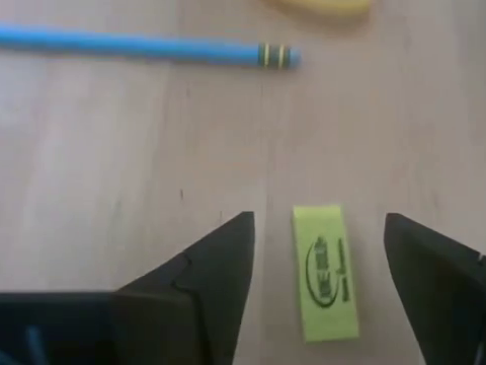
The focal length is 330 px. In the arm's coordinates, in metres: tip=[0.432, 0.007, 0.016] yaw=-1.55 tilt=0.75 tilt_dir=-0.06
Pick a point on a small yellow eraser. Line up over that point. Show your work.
Small yellow eraser: at (325, 271)
Going straight down, the gripper lands at: (311, 248)
Offset right in the picture: about 0.005 m
Offset up in the picture: about -0.009 m
Picture right, in the arm's axes = (cos(yaw), sin(yaw)) = (cos(-1.55), sin(-1.55)) = (0.021, -1.000)
Picture up, in the arm's axes = (-sin(yaw), cos(yaw)) = (1.000, 0.021)
Move = offset right * picture right + offset up * picture up = 0.005 * (0.021, -1.000) + (-0.009) * (1.000, 0.021) = (-0.009, -0.005) m
Target = tip + move = (0.432, 0.007) + (-0.009, -0.005) = (0.423, 0.002) m
Length of the move = sqrt((-0.009)^2 + (-0.005)^2) = 0.010 m
Lined up before moving (within 0.02 m)? 0.010 < 0.02, so yes
